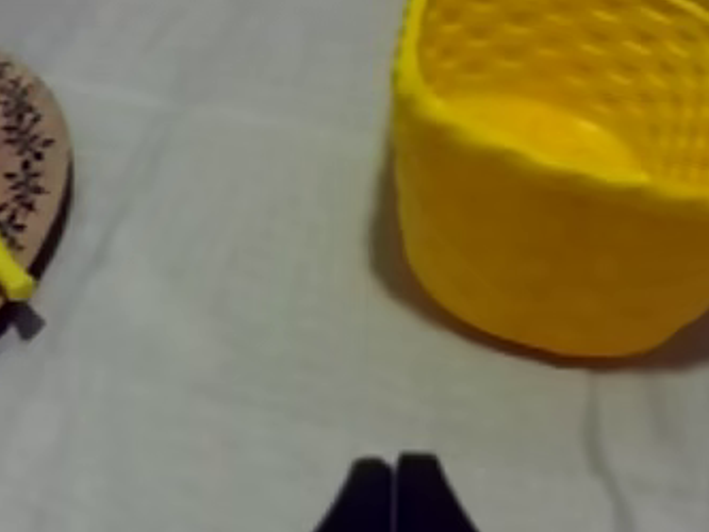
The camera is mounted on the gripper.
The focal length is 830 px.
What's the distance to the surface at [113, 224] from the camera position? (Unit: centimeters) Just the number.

36.2

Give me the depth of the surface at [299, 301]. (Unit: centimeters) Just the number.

34.5

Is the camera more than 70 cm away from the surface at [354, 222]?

No.

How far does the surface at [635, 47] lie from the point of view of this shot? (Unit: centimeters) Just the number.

43.7

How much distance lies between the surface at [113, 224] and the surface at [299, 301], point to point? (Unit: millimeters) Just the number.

93

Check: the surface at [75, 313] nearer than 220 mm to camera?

No.

